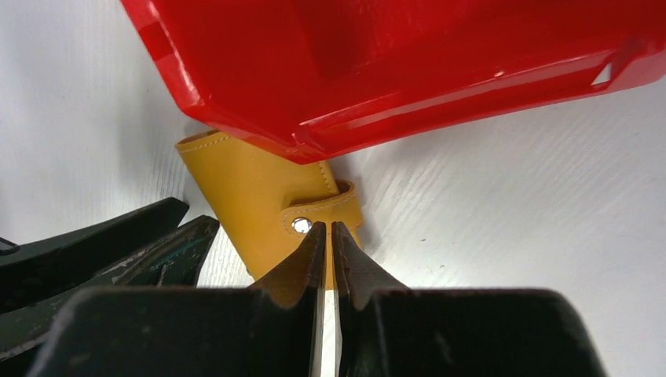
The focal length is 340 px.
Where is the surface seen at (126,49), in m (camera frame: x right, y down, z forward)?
(-0.100, -0.069, 0.165)

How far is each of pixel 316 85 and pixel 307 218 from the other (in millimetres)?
63

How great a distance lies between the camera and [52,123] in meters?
0.20

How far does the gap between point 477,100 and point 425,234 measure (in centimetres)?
8.9

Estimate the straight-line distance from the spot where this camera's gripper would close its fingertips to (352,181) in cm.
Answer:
3.5

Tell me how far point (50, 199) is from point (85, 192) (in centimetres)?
3.7

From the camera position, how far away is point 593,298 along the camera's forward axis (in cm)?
17.7

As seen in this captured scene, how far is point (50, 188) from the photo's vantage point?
0.23 metres

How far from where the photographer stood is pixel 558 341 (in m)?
0.03

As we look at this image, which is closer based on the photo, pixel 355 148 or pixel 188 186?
pixel 355 148

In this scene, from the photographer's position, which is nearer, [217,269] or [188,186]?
[188,186]

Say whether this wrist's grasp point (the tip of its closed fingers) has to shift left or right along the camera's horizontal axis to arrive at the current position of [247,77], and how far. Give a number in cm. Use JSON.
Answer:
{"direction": "left", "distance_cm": 2.3}

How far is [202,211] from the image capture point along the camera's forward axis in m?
0.21

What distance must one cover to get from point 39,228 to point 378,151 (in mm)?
269

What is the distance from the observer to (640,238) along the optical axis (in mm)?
154

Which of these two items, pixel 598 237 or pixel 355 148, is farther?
pixel 598 237

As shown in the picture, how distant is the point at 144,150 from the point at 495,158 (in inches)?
7.39

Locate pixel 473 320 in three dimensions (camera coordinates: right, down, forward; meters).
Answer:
(0.013, 0.012, 0.032)

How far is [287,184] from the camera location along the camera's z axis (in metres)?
0.16

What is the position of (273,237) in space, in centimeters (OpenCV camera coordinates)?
(-3.0, 2.5, 17.7)

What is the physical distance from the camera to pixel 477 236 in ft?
0.57

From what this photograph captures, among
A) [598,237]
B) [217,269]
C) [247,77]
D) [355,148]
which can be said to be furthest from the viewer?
[217,269]

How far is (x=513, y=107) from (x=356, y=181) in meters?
0.08

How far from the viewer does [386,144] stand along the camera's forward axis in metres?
0.16

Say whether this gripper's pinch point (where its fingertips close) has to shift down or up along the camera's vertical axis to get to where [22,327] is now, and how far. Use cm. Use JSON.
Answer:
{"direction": "down", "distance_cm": 3.1}

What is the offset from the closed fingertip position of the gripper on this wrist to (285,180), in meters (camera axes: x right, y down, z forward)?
(-0.020, -0.021, 0.012)

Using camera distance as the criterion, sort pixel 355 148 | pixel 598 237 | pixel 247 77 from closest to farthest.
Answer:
1. pixel 247 77
2. pixel 355 148
3. pixel 598 237
